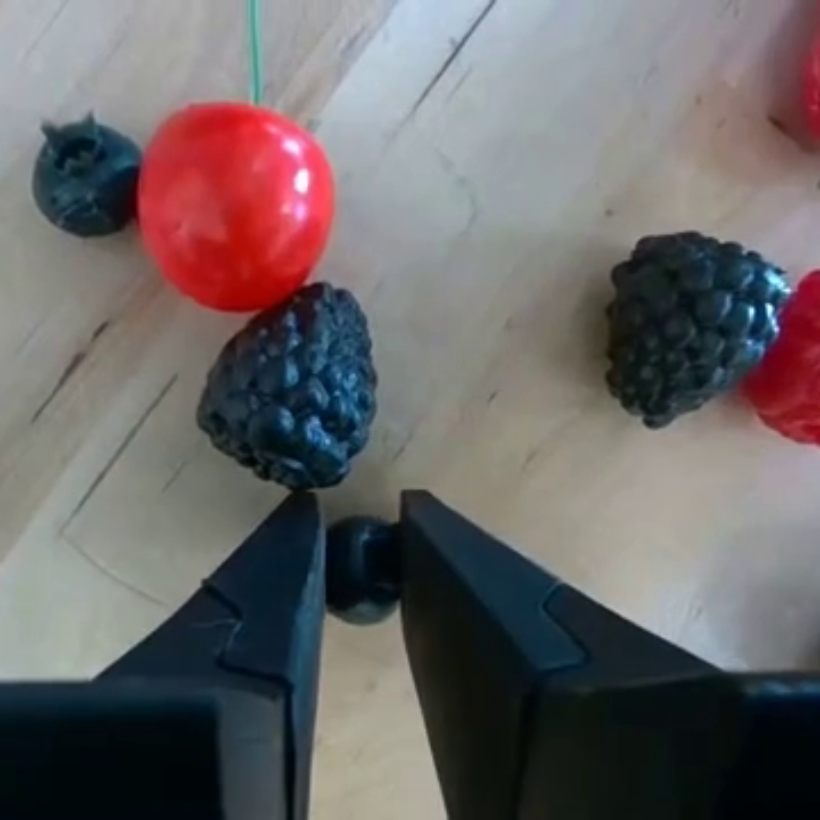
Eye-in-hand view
The blackberry — how wide is it in reality, in mm? Just the number. 21
i need the depth for the small round dark berry
(in mm) Just the number. 106
What is the distance between the camera and the red cherry, in mm? Just the number. 89
